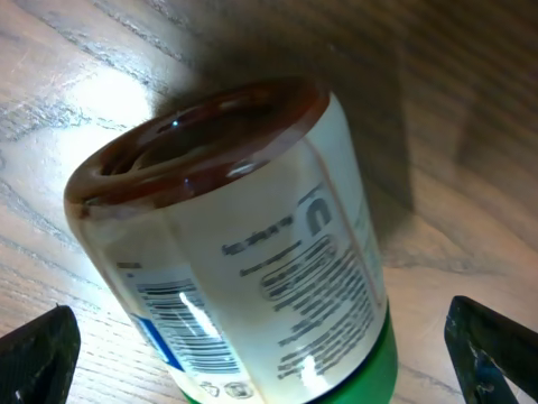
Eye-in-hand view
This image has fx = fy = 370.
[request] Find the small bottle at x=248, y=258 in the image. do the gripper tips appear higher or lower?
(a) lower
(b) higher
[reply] (a)
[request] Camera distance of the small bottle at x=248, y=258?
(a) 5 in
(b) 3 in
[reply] (b)
